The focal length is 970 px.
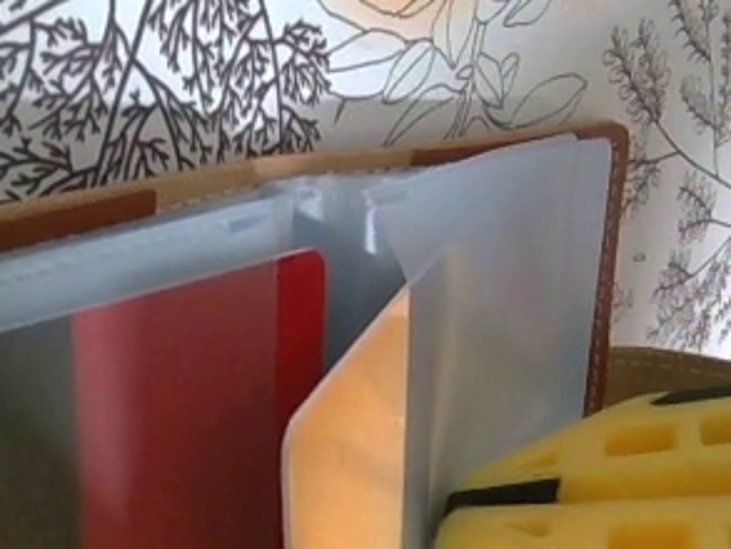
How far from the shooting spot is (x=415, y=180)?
0.116 meters

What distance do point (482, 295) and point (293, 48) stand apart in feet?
0.143

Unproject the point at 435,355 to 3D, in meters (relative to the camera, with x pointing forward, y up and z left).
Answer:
(0.127, -0.011, -0.009)

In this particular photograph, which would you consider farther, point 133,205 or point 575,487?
point 575,487

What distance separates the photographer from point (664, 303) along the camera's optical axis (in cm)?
20.3

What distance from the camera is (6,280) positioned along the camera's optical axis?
0.076 metres

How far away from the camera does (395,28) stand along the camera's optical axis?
0.406ft

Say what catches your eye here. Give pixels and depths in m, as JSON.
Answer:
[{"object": "red-and-grey striped credit card", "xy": [96, 515], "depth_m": 0.084}]

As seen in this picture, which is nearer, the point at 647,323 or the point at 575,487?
the point at 575,487

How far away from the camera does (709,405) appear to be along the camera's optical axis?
5.66 inches

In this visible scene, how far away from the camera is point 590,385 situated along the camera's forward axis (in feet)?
0.556

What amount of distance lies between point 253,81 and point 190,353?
0.108ft

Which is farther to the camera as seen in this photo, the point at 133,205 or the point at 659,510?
the point at 659,510

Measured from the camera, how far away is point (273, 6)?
0.108 metres

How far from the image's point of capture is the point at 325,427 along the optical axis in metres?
0.100

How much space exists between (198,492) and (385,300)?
3.3 centimetres

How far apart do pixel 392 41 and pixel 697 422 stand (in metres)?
0.068

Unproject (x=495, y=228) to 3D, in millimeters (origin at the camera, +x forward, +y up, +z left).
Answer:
(134, 6, -17)
